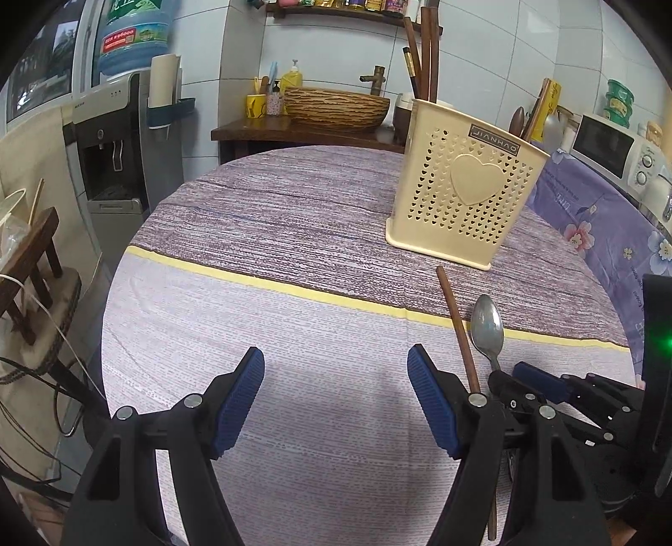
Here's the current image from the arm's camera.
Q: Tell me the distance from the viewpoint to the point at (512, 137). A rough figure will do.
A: ~168 mm
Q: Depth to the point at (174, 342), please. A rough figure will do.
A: ~152 mm
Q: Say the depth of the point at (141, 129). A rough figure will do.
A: ~509 mm
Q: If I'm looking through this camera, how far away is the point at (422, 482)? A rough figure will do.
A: ~104 mm
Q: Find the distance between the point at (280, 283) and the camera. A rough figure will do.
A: ~211 mm
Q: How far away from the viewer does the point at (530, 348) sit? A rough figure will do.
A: ~187 mm
